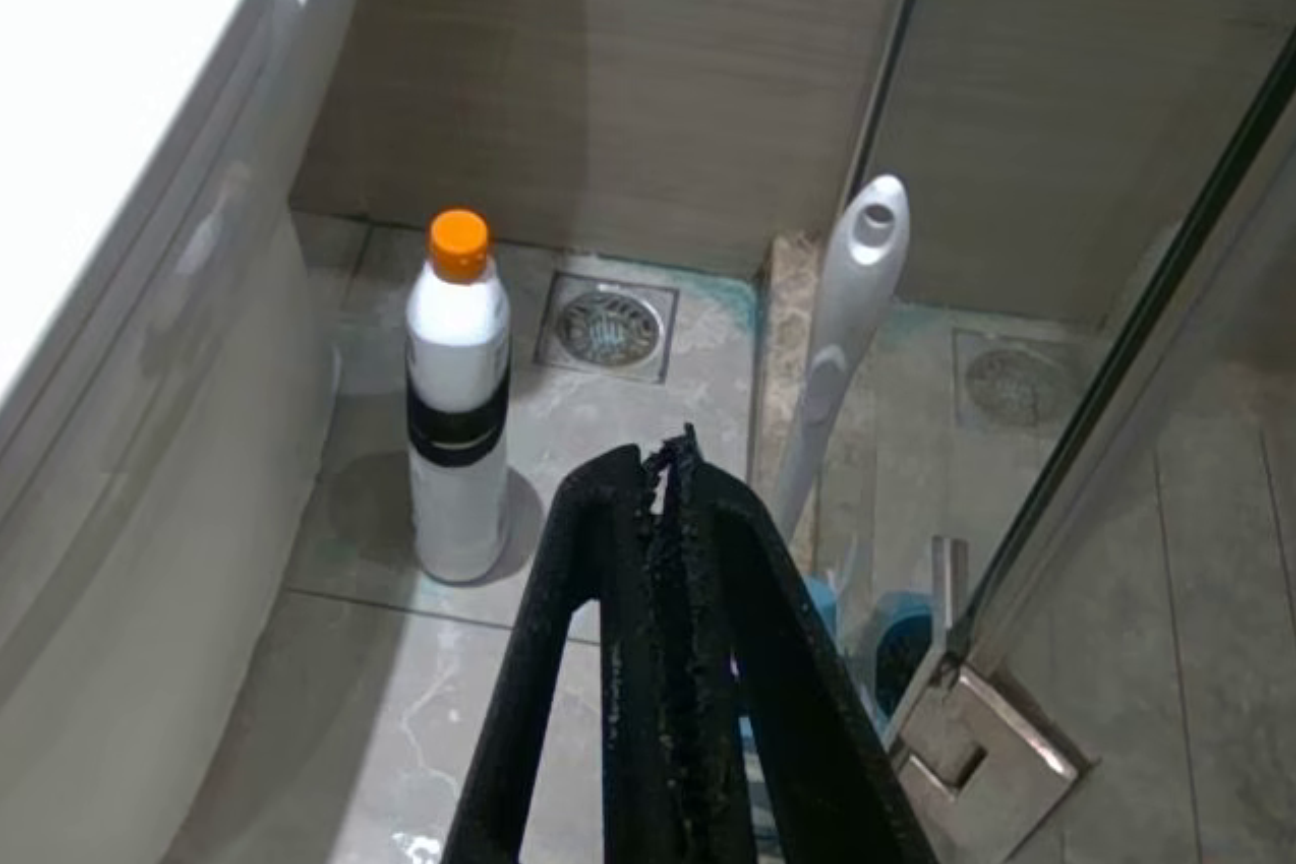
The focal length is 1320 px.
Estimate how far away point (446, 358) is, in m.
0.720
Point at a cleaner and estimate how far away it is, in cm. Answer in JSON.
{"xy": [456, 405], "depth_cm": 74.4}
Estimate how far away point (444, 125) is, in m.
0.999
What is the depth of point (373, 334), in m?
1.017
